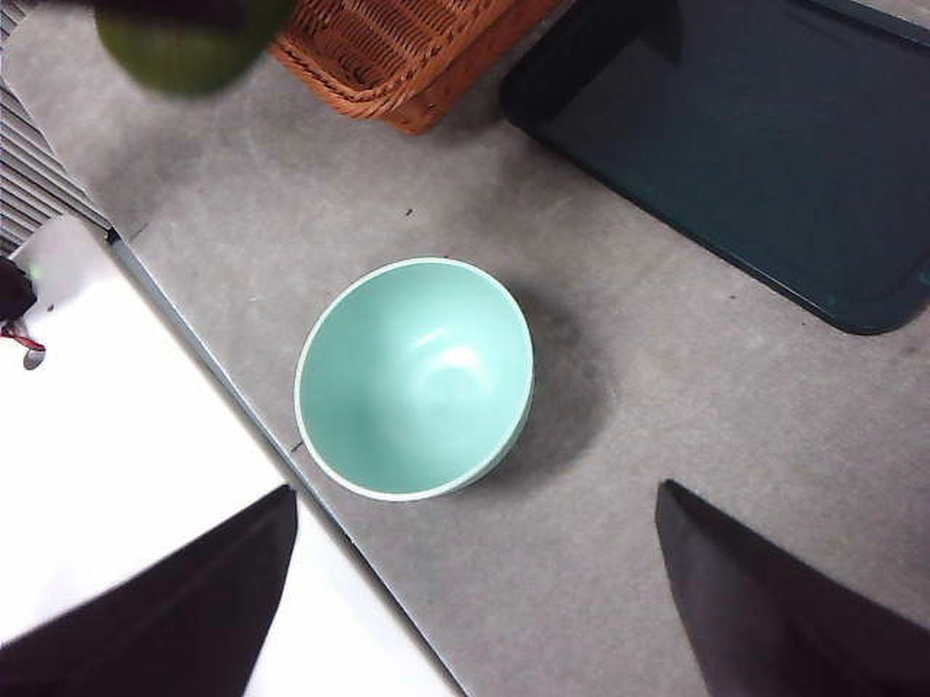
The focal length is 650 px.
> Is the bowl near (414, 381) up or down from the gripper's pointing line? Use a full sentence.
To aim directly at the bowl near (414, 381), the end effector must shift, in its own frame, down.
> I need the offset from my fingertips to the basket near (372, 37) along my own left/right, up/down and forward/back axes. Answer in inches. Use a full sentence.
Along the gripper's own axes, the basket near (372, 37) is offset from the fingertips by 2.9 inches left, 4.3 inches up and 16.2 inches forward.
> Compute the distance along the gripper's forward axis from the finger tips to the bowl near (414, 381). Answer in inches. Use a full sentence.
In the gripper's forward direction, the gap from the tips to the bowl near (414, 381) measures 8.9 inches.
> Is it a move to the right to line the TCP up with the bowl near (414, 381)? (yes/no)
no
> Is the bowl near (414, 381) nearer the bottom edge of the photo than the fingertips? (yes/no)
No.
